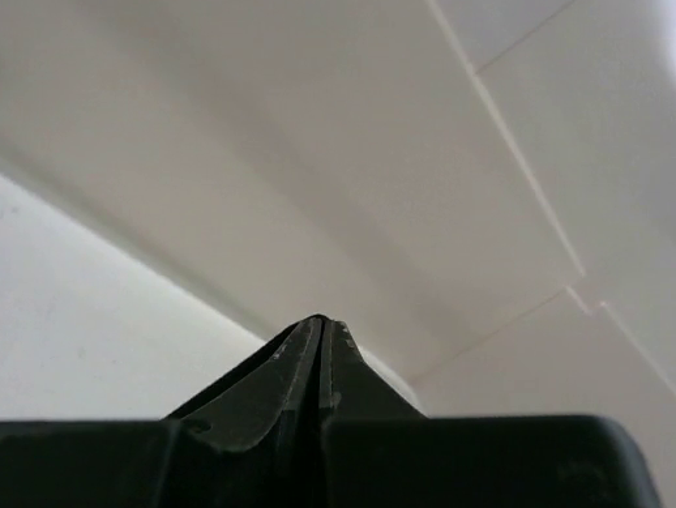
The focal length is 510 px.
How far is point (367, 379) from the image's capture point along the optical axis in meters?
0.096

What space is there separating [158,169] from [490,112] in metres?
0.471

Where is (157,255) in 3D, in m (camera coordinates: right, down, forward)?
(-0.280, 0.003, 0.786)

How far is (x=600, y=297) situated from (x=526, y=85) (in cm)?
51.6

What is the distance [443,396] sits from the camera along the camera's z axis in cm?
110.1

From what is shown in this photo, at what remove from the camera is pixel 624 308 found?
107.7 cm

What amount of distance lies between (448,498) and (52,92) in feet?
2.308

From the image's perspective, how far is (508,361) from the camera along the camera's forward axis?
1.042 m

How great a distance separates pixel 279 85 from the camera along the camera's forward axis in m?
0.650

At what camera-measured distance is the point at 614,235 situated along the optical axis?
37.60 inches

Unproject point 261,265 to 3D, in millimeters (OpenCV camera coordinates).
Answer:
(-127, 20, 846)

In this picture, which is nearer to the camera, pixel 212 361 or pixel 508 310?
pixel 212 361

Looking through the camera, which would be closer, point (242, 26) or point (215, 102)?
point (242, 26)

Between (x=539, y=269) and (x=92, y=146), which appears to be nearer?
(x=92, y=146)

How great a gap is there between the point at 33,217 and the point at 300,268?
1.310 ft

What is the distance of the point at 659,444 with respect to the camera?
2.648 feet

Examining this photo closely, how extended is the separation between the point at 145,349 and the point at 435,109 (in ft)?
1.660

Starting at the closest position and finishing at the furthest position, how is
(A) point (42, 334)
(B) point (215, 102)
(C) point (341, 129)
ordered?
(A) point (42, 334) < (B) point (215, 102) < (C) point (341, 129)

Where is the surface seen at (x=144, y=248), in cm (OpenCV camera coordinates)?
(-29.4, -0.7, 77.1)

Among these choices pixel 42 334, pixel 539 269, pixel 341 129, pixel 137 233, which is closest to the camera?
pixel 42 334

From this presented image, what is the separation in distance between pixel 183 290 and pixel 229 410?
76.5 centimetres

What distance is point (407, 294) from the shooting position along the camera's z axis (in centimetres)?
95.6

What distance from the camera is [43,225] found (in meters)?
0.641
